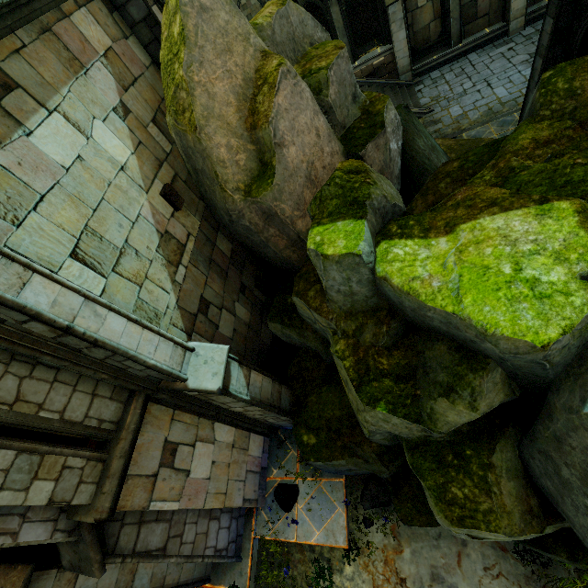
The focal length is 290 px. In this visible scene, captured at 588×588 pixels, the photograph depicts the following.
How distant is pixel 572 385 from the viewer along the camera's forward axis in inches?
134

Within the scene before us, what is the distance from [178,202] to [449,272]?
5.58 metres

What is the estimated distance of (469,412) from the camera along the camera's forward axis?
12.5ft

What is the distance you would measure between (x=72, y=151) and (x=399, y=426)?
671 centimetres

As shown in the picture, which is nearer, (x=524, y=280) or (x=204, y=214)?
(x=524, y=280)

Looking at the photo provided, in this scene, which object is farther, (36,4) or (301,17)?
(301,17)

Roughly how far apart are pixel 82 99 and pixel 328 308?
557 cm

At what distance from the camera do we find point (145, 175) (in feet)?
19.6

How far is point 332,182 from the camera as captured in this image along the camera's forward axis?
15.2 ft

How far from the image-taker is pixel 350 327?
4973 millimetres

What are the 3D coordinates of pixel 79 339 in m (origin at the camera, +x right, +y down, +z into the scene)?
(-2.55, 0.54, 3.49)

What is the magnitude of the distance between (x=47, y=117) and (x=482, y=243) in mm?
6460

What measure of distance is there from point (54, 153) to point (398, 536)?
901 centimetres

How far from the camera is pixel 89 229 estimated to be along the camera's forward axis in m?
4.66

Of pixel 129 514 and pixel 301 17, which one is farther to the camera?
pixel 301 17

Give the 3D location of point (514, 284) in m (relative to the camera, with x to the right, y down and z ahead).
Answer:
(2.44, -0.11, 3.26)

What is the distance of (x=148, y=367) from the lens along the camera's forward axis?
4.22 m

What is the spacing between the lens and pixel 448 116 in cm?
1581

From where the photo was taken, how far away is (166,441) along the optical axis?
5051 mm

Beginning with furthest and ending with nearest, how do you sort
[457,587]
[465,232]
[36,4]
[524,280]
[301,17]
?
[301,17] > [457,587] > [36,4] > [465,232] > [524,280]

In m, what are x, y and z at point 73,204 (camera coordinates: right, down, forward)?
(-3.39, -1.37, 4.51)

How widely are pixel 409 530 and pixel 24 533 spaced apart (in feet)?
20.4

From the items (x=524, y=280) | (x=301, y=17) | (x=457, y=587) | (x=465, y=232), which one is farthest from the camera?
(x=301, y=17)
